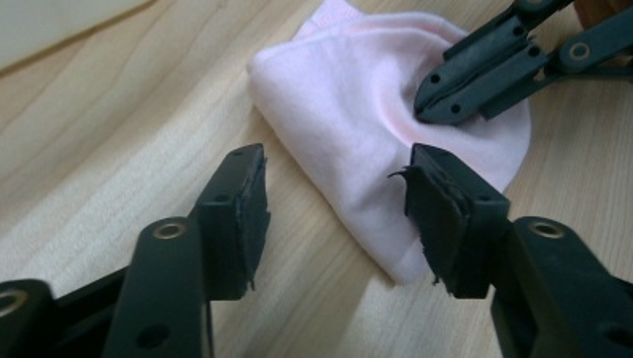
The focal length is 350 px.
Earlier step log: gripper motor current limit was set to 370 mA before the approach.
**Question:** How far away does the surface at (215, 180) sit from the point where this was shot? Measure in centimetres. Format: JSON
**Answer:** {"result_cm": 8.2}

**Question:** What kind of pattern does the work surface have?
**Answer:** It has a light wood grain with streaks running diagonally.

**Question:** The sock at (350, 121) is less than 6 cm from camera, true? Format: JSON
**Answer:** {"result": false}

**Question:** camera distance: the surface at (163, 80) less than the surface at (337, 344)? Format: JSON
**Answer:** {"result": false}

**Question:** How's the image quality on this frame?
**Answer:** A bit soft and grainy

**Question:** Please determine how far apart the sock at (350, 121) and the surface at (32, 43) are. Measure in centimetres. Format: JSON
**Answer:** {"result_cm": 10.2}

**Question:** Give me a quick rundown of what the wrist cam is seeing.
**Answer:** A folded pale pink fabric item is lying on a light wood-look surface, with the open black gripper's right jaw over its near end. Another black gripper reaches in from the upper right and touches the fabric. There's a pale flat object in the upper left corner.

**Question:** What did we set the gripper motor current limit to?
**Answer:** 370 mA

